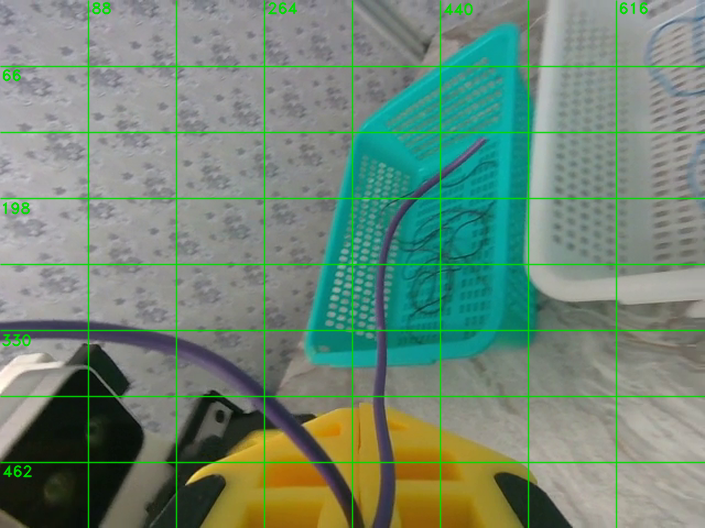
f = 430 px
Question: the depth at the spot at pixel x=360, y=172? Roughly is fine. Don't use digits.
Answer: Fifty-nine centimetres.

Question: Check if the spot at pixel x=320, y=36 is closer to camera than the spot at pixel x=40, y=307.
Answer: No.

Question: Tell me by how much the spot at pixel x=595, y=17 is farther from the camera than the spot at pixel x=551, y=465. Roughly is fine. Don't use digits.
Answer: Six centimetres.

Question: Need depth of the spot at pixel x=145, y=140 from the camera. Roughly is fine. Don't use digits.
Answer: Sixty-three centimetres.

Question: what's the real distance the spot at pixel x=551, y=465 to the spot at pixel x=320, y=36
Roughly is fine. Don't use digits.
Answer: Seventy-two centimetres.

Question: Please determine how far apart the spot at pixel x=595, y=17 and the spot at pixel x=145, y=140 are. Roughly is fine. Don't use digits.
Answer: Fifty-eight centimetres.

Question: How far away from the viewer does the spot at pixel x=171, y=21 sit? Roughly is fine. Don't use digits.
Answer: Sixty-two centimetres.

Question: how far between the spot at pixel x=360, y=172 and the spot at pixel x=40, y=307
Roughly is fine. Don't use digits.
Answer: Forty-eight centimetres.

